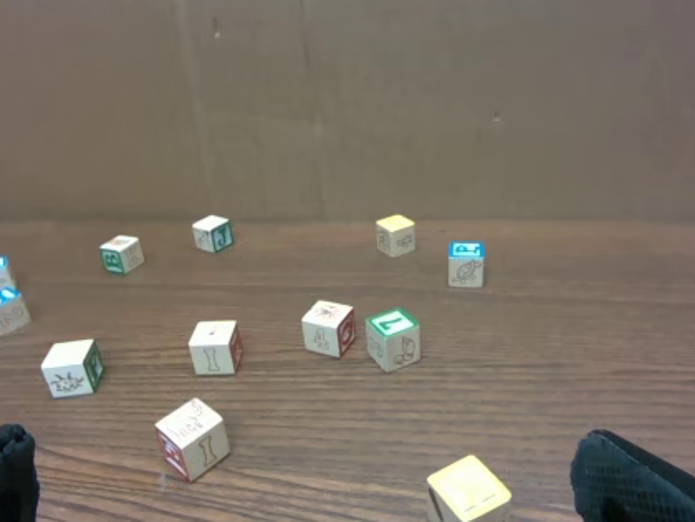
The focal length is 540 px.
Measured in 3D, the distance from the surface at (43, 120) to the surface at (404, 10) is 48.8 centimetres.
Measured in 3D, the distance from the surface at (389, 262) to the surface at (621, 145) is 26.7 centimetres.
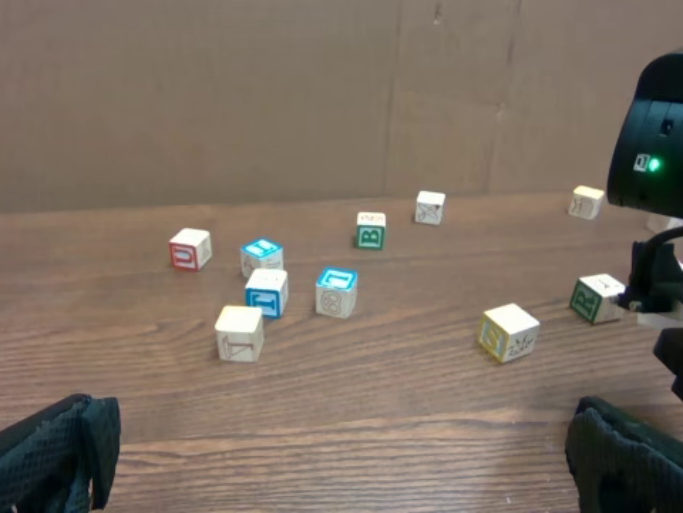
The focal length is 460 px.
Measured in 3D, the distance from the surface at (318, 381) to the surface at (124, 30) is 46.5 centimetres.
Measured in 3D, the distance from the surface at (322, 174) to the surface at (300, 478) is 43.4 centimetres.
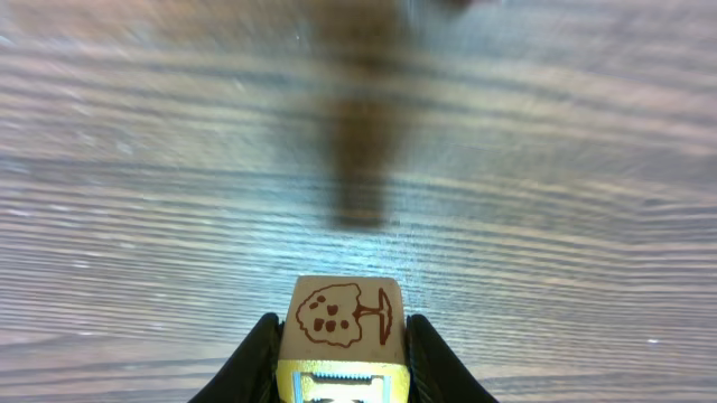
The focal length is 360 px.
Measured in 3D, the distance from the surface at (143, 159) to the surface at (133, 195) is 1.6 centimetres.
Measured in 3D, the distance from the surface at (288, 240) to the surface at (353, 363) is 7.3 centimetres.
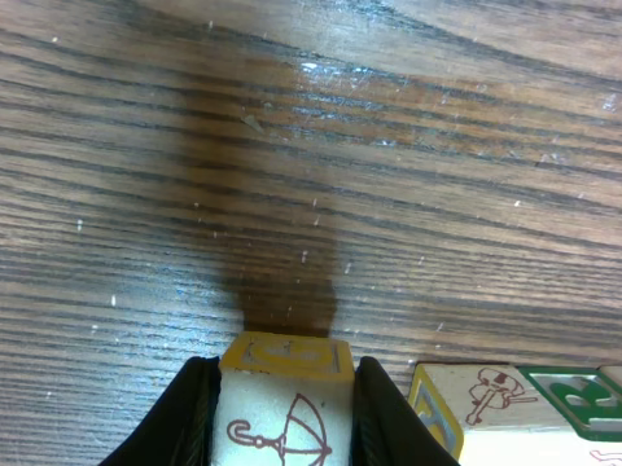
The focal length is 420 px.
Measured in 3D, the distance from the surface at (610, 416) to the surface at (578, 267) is 4.1 centimetres.
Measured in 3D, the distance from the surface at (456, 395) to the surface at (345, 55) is 9.4 centimetres.
